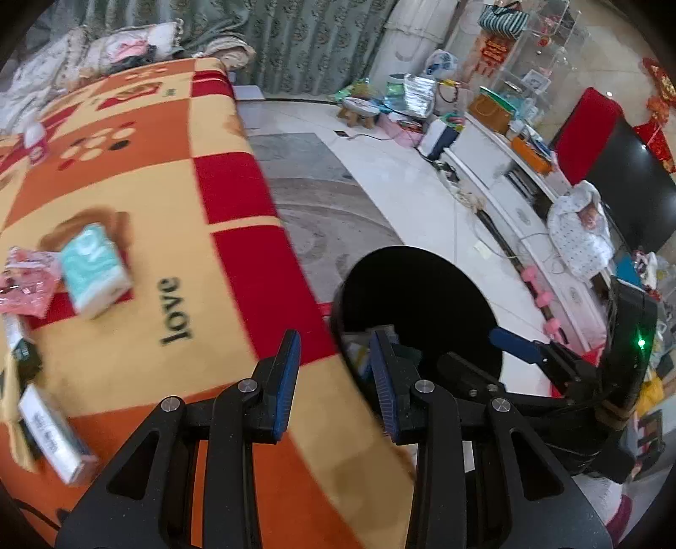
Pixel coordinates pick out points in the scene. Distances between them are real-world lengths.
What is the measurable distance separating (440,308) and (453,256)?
857 millimetres

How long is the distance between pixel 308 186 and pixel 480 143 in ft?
3.58

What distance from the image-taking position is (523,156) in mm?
1001

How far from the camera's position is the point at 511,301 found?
104.7 cm

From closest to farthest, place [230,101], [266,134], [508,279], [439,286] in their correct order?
[439,286], [230,101], [508,279], [266,134]

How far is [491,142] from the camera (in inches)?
46.04

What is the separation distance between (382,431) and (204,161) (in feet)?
1.09

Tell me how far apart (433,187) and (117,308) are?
5.080 ft

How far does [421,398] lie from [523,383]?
1.14m

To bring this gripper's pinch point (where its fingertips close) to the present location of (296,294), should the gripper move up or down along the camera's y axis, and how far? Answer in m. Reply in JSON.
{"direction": "up", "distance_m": 0.021}

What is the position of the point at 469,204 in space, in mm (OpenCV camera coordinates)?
(815, -433, 1384)

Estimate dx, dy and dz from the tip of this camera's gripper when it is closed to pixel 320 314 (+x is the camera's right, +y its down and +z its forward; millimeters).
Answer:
(-11, -4, 75)

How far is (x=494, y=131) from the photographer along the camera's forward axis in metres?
1.12

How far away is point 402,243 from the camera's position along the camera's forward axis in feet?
3.33

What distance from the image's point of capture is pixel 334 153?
4.193 ft

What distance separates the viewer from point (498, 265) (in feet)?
3.83

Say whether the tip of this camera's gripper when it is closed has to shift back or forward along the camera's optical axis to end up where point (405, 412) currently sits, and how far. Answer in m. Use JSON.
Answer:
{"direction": "back", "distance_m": 0.060}

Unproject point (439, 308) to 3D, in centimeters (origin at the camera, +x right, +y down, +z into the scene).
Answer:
(14.1, 4.3, 32.9)

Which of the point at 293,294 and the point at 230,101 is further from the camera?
the point at 230,101

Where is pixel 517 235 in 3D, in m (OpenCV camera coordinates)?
(1.027, -0.232, 1.192)

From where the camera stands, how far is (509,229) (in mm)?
1235

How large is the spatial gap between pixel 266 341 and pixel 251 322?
0.059 feet

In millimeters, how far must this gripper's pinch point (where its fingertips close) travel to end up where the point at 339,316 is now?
84

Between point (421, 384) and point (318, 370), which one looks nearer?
point (421, 384)

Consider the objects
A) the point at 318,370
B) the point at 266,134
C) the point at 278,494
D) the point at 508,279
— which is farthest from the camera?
the point at 266,134

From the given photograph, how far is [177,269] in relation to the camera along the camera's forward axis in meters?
0.18

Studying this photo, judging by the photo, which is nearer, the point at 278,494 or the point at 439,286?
the point at 278,494
